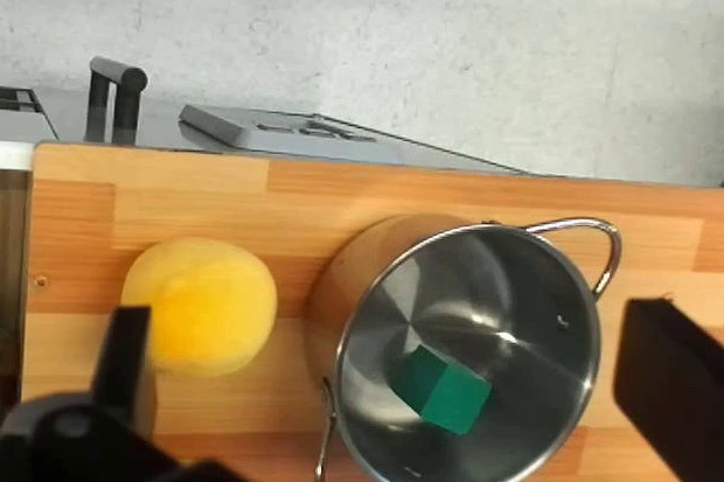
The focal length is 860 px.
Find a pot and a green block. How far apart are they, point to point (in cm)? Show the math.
Pot: at (440, 284), depth: about 43.0 cm
Green block: at (430, 381), depth: about 41.2 cm
Gap in the image plane: about 4.7 cm
Depth gap = 43.0 - 41.2 = 1.8 cm
Distance = sqrt(gap in the image plane^2 + depth gap^2) = sqrt(4.7^2 + 1.8^2) = 5.0 cm
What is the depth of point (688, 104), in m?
1.12
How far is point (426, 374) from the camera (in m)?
0.42
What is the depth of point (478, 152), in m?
1.05
